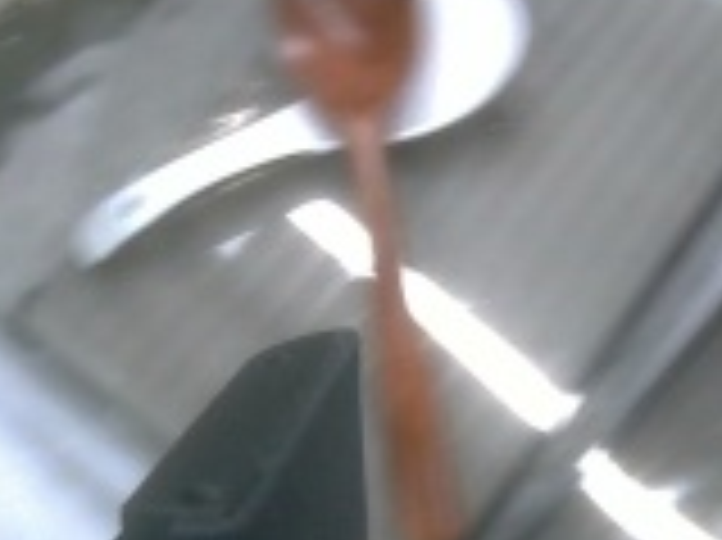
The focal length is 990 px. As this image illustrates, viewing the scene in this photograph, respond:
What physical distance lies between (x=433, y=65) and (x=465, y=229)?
46 mm

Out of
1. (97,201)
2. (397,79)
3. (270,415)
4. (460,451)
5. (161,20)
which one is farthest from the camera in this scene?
(161,20)

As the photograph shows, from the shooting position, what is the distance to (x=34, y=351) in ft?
0.94

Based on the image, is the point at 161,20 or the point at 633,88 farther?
the point at 161,20

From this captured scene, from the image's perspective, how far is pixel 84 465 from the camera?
270 millimetres

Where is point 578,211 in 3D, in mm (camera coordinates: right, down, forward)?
(62, -17, 275)

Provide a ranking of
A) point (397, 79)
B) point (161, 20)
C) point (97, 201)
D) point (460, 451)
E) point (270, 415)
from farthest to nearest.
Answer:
point (161, 20) > point (97, 201) > point (397, 79) > point (460, 451) > point (270, 415)

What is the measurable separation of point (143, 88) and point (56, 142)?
29 millimetres

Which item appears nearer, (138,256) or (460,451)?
(460,451)

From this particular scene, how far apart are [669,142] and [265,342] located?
0.419 ft

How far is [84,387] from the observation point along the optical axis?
27.8cm

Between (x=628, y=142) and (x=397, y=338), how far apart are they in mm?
92

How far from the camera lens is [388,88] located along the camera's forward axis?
27.4 cm

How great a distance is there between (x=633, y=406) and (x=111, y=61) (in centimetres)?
18.8

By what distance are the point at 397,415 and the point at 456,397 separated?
0.02 meters

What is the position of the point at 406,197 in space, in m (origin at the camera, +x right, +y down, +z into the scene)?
(0.014, -0.020, 0.285)

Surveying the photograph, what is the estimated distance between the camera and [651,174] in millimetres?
276

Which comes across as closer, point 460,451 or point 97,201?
point 460,451

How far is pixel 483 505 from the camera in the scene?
24.4 cm

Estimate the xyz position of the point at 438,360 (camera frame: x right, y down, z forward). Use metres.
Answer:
(0.021, 0.024, 0.263)

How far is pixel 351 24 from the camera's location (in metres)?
0.28

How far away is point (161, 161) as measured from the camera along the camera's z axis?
303 millimetres

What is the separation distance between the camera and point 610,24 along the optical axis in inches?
11.79
